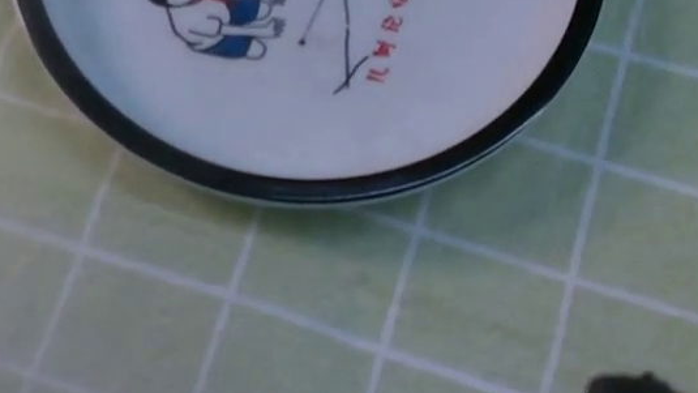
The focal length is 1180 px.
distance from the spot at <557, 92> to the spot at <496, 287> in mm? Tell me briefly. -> About 61 millimeters, straight-line.
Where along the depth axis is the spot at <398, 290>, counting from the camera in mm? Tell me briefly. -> It's about 356 millimeters away.
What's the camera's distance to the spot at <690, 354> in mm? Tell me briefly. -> That's 357 millimeters.
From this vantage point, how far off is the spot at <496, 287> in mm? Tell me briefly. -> The camera is 359 millimeters from the spot at <496, 287>.
